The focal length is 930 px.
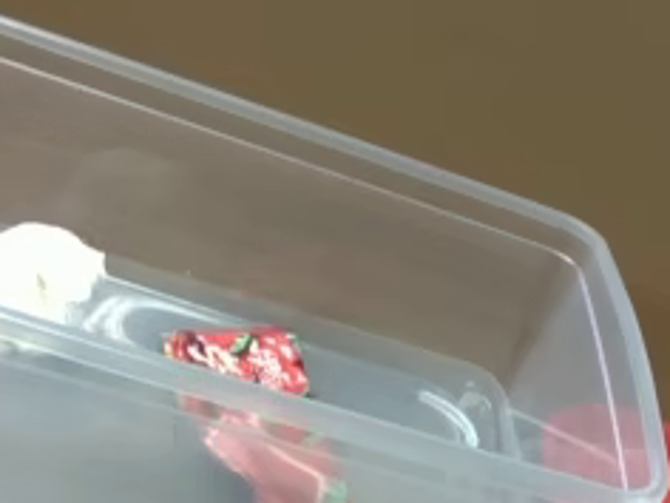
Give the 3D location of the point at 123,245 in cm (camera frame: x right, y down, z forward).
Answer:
(-9.2, -0.2, 42.2)

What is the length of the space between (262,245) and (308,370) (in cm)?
5.9

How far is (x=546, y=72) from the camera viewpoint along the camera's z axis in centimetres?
57.4

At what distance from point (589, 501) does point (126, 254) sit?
25.6 centimetres

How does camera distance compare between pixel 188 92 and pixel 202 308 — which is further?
pixel 202 308

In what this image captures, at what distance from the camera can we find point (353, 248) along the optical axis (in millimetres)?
406

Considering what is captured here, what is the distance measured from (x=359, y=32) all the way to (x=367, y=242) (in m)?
0.217

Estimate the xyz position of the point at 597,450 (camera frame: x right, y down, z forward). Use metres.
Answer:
(0.081, 0.062, 0.275)

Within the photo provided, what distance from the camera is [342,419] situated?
228mm

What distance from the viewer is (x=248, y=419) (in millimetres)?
226

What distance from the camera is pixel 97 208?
1.357 feet

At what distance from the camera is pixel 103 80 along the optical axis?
0.387 metres

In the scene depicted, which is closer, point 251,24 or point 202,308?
point 202,308

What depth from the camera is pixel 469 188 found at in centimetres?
38.5

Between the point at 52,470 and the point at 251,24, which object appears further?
the point at 251,24

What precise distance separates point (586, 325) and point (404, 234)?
0.095m

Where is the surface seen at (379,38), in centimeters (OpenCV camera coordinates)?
(2.9, -13.0, 57.7)

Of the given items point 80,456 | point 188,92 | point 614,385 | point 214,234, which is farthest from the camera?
point 214,234

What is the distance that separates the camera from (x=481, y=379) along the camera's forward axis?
0.425 meters

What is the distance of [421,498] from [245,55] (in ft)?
1.327

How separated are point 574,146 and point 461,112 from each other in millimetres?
78

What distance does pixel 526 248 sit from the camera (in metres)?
0.388

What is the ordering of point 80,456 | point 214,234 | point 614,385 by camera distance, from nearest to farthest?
point 80,456 → point 614,385 → point 214,234
